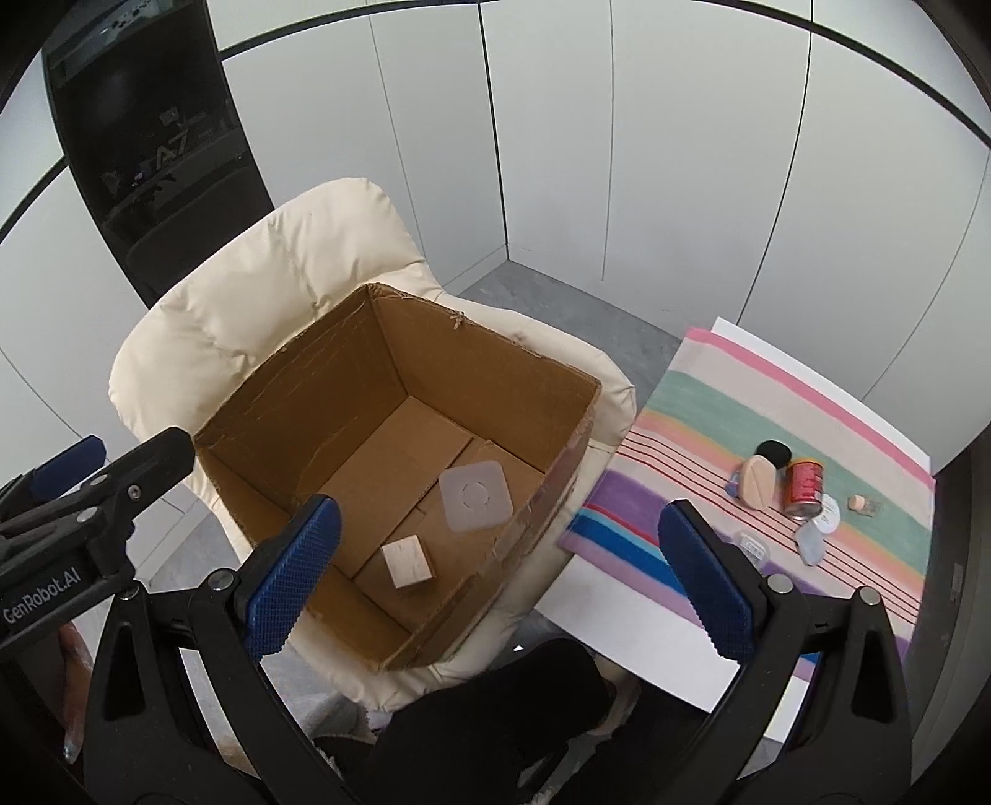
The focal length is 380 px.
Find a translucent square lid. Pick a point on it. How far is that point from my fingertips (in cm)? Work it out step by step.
Where the fingertips would meet: pixel (500, 496), depth ≈ 12.9 cm
Translucent square lid: pixel (476, 495), depth ≈ 44.7 cm
Forward = object depth - fingertip depth = 44.7 - 12.9 = 31.8 cm
Right of the fingertips ≈ -2.6 cm
Down from the fingertips ≈ 8.8 cm
Distance = √(forward² + right² + down²) = √(31.8² + (-2.6)² + 8.8²) = 33.1 cm
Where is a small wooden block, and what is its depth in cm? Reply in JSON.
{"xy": [408, 560], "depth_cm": 37.5}
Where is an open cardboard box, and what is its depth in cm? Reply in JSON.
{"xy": [297, 384], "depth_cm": 39.9}
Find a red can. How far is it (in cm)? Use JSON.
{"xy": [804, 486], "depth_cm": 33.6}
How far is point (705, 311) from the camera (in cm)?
100.3
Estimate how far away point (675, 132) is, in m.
0.69
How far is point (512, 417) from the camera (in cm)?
43.1
